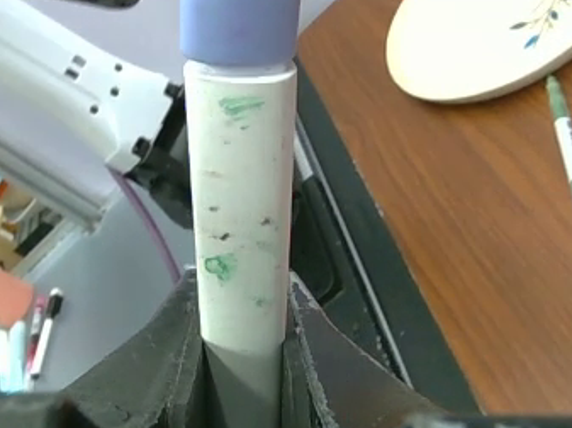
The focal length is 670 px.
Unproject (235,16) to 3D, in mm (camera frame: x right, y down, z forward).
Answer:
(-5, -20, 68)

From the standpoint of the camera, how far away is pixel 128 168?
457mm

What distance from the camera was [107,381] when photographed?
0.085 m

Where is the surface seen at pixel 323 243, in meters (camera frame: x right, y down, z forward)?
(0.027, 0.022, 0.504)

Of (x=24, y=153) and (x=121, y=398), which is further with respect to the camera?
(x=24, y=153)

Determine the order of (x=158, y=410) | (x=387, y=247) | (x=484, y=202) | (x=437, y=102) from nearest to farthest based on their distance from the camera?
1. (x=158, y=410)
2. (x=484, y=202)
3. (x=387, y=247)
4. (x=437, y=102)

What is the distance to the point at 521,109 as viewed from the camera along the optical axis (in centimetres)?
44.7

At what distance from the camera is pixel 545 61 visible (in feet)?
1.419

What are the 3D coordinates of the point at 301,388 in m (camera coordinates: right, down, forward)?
(0.002, 0.022, 0.086)

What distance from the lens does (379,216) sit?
1.609ft

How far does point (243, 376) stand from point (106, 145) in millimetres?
365

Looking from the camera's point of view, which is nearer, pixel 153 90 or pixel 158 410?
pixel 158 410

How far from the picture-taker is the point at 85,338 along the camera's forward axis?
27.21 inches

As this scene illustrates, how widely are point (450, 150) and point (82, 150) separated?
482 millimetres

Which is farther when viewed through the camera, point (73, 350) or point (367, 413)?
point (73, 350)

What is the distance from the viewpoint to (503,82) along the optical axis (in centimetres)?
45.0

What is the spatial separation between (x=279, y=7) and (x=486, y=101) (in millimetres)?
433

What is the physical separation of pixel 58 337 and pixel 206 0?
28.92 inches

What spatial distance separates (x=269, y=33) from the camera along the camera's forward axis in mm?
70

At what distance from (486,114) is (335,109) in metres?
0.169

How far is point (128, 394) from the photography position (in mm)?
80

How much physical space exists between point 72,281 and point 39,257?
5.93 inches

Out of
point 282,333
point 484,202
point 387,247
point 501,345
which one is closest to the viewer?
point 282,333
